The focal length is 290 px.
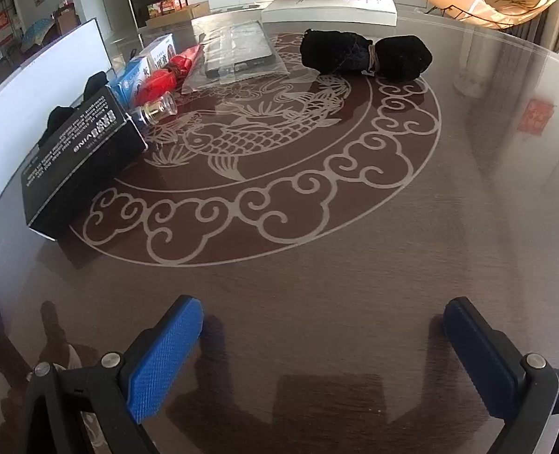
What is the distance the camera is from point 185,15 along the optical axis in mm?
2154

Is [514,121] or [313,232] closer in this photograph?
[313,232]

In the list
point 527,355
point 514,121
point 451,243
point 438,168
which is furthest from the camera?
point 514,121

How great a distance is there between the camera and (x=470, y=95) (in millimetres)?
199

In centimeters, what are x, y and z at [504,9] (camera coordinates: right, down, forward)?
(136.7, -140.4, 98.2)

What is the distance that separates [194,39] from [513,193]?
46.1cm

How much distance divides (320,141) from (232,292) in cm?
11.0

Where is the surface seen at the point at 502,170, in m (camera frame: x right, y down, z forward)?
(0.147, -0.037, 0.146)

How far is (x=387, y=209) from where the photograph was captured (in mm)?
143

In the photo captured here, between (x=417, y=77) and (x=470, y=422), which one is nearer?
(x=470, y=422)

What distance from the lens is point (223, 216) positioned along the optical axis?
0.155 meters

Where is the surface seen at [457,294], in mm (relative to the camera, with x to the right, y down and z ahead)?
(80, 32, 111)

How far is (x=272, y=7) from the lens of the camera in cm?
35.7

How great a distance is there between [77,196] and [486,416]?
25.5 cm

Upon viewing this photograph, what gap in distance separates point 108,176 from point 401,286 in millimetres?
190

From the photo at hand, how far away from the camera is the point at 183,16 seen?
2158 millimetres

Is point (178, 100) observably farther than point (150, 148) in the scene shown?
Yes

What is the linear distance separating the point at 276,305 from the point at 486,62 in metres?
0.369

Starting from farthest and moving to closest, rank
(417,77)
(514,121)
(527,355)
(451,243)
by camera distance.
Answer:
(417,77) → (514,121) → (451,243) → (527,355)

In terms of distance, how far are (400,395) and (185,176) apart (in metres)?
0.169

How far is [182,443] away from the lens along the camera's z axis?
92mm

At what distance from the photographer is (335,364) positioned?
4.13 inches

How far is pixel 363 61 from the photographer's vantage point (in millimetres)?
204
